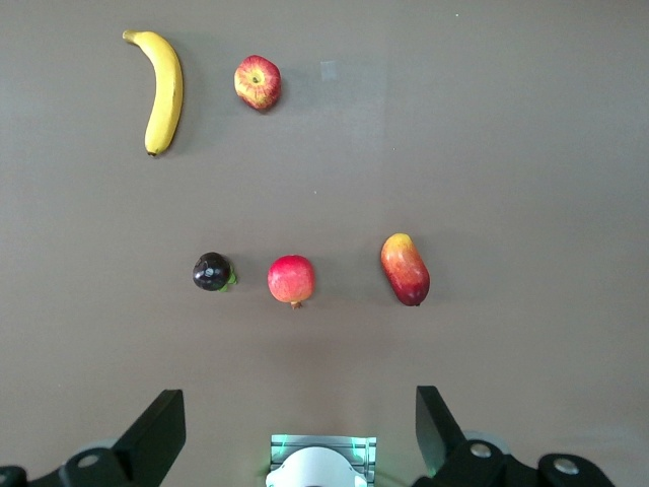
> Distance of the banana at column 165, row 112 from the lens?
Around 60.1 cm.
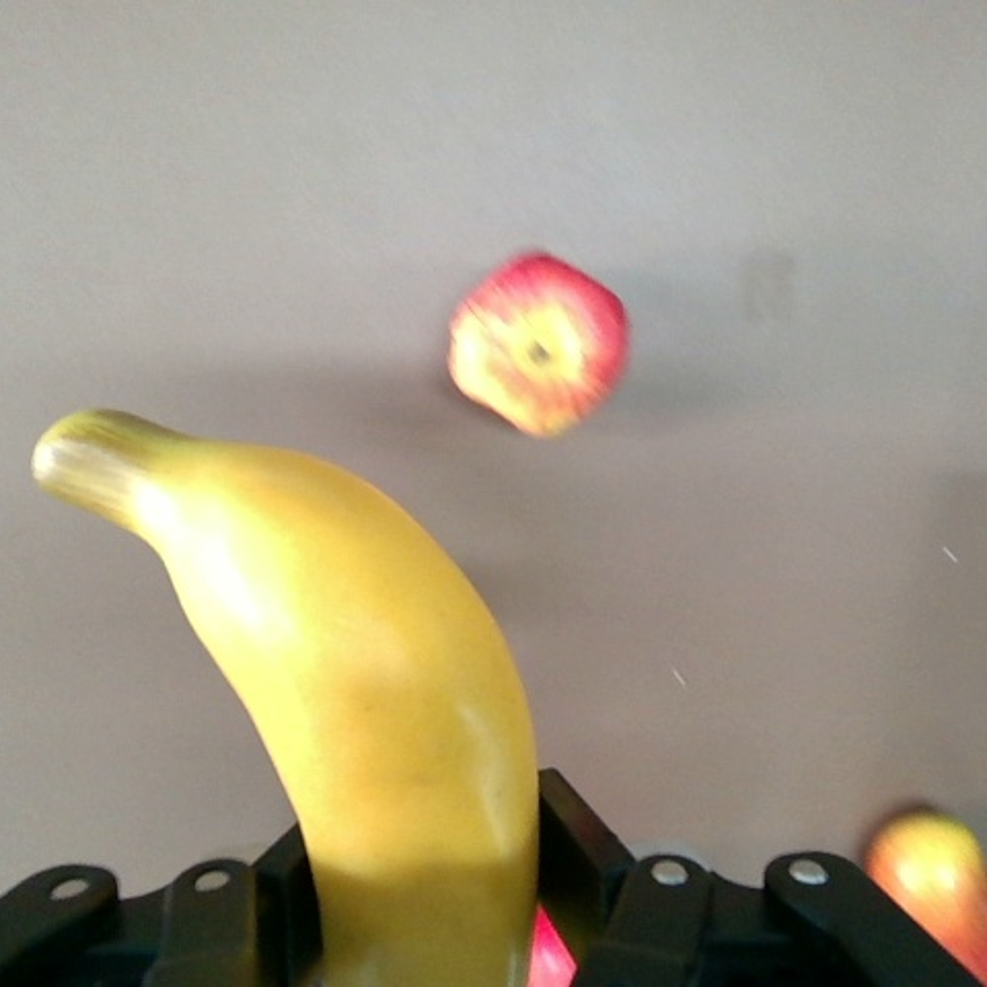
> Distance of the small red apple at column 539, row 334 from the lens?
Around 29.5 cm.
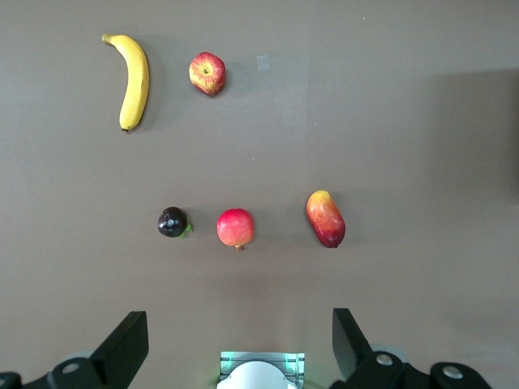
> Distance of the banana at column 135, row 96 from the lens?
Around 61.3 cm.
